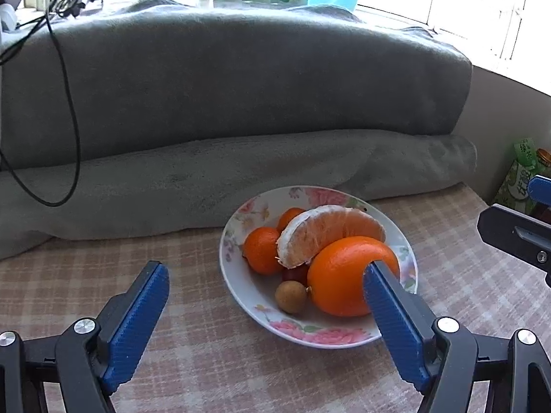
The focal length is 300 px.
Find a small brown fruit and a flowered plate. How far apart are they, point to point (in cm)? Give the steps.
Small brown fruit: at (289, 294), depth ≈ 22.1 cm
Flowered plate: at (319, 330), depth ≈ 20.6 cm
Difference in the image plane ≈ 3.3 cm
Depth difference = 22.1 - 20.6 = 1.5 cm
Total distance = sqrt(difference in the image plane^2 + depth difference^2) = sqrt(3.3^2 + 1.5^2) = 3.6 cm
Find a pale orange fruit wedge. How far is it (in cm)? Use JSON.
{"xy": [311, 230], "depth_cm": 23.9}
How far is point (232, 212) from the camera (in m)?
0.301
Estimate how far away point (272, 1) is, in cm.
58.7
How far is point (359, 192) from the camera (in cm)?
35.5
